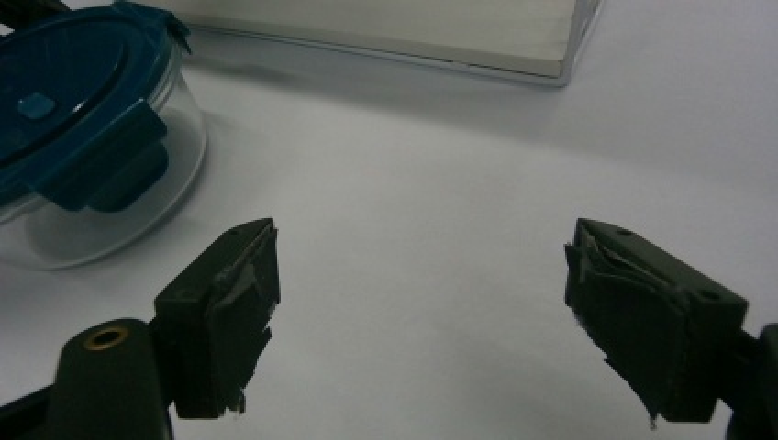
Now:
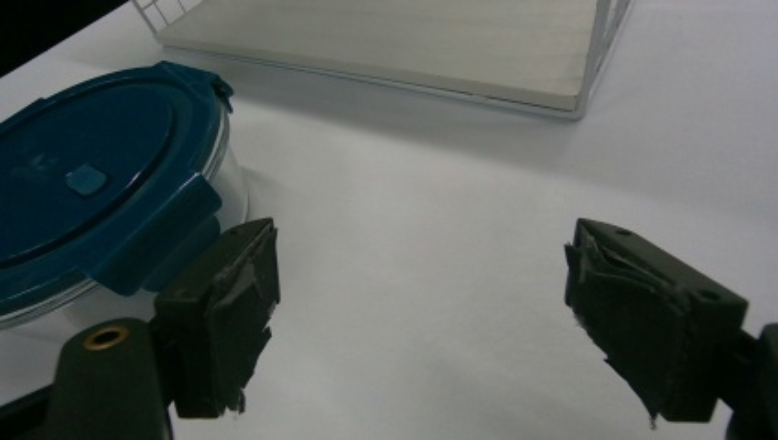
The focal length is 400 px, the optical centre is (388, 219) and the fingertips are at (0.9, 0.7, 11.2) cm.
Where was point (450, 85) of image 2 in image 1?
[430, 52]
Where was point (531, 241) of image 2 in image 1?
[514, 215]
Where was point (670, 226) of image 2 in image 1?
[659, 196]
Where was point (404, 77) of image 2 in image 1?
[382, 45]
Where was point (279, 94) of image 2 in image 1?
[249, 62]
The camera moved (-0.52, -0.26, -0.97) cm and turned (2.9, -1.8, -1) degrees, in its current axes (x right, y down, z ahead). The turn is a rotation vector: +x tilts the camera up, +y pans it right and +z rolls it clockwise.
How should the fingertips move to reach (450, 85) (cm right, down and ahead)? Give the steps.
Same point in image 1: (430, 52)
Lens distortion: small
With the camera's turn undone = (430, 52) rotated by (-2.9, 1.8, 1) degrees = (445, 76)
Disparity in y = 76 - 85 = -9 px, too small to triangulate
Depth by eye ≈ 24.7 cm
Right of the camera = (x - centre x) * depth / focal length = (450 - 388) * 24.7 / 400 = 3.8 cm
Down from the camera = (y - centre y) * depth / focal length = (85 - 219) * 24.7 / 400 = -8.3 cm
Offset = (right, down, depth) - fingertips = (3.8, -8.3, 24.7) - (0.9, 0.7, 11.2) = (2.9, -9.0, 13.5) cm
Between the fingers? no
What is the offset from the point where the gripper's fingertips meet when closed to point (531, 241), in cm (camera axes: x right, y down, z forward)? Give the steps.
Same point in image 1: (514, 215)
Lens distortion: small
With the camera's turn undone = (514, 215) rotated by (-2.9, 1.8, 1) degrees = (528, 238)
Disparity in x = 528 - 531 = -3 px, too small to triangulate
Depth by eye ≈ 18.4 cm
Right of the camera = (x - centre x) * depth / focal length = (531 - 388) * 18.4 / 400 = 6.6 cm
Down from the camera = (y - centre y) * depth / focal length = (241 - 219) * 18.4 / 400 = 1.0 cm
Offset = (right, down, depth) - fingertips = (6.6, 1.0, 18.4) - (0.9, 0.7, 11.2) = (5.7, 0.3, 7.2) cm
Between the fingers? no
